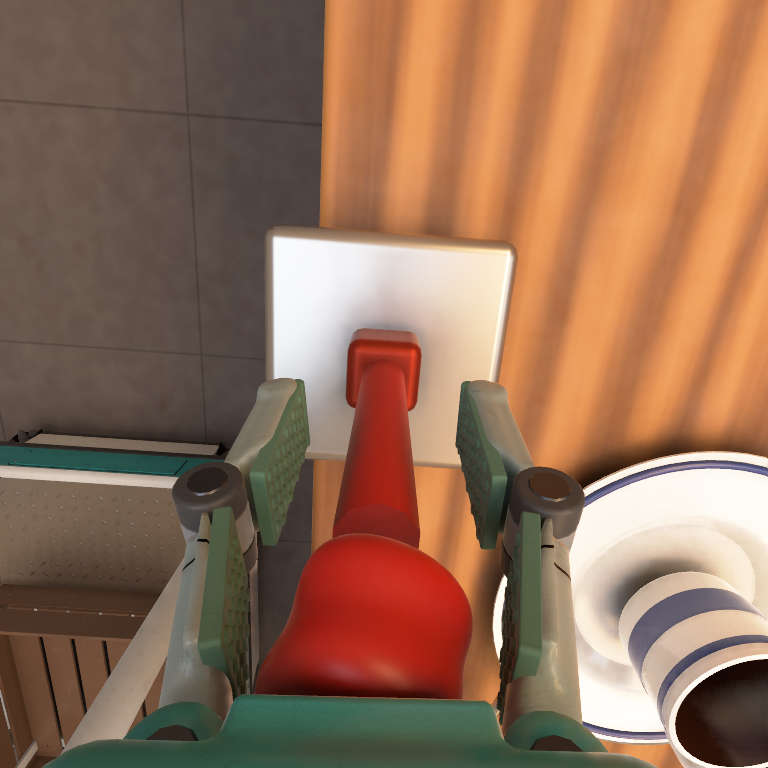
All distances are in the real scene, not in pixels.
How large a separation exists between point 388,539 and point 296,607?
1.8 centimetres

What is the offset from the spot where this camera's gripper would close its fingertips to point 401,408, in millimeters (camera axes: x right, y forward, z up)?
(7, 25, 7)

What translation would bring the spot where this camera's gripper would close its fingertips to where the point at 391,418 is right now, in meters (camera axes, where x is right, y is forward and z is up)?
(0.003, 0.010, 0.005)

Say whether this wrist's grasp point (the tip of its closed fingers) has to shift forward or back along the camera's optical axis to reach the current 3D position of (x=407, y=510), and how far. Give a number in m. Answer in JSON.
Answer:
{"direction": "back", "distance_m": 0.035}

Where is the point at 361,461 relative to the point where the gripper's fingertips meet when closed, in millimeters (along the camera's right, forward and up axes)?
(-5, -17, -4)

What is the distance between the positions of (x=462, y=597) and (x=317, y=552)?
0.03 m

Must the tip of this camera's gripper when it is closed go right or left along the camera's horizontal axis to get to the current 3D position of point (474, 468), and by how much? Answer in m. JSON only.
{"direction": "right", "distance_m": 0.024}

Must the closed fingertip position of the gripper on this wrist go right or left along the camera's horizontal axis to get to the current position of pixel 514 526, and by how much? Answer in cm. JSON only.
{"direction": "right", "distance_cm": 2.9}

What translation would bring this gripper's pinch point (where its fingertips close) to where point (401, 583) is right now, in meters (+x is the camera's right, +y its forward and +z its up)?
(0.003, -0.066, -0.014)

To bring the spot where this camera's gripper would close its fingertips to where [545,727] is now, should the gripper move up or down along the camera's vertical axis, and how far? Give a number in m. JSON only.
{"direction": "down", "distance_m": 0.029}

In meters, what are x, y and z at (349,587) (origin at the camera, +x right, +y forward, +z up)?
(-0.005, 0.068, -0.030)

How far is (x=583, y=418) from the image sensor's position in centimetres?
31.5

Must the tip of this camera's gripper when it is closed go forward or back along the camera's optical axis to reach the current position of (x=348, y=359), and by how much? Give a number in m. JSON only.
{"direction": "forward", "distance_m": 0.078}

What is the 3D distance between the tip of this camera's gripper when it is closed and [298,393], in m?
0.03

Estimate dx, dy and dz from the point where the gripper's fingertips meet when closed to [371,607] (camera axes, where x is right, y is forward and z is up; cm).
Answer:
(-0.1, -6.9, -1.6)

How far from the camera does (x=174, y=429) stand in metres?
1.14

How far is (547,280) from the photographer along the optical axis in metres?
0.29

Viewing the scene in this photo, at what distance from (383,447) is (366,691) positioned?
2.70 inches

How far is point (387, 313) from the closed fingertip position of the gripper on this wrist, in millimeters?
115

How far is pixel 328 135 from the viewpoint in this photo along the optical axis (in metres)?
0.26
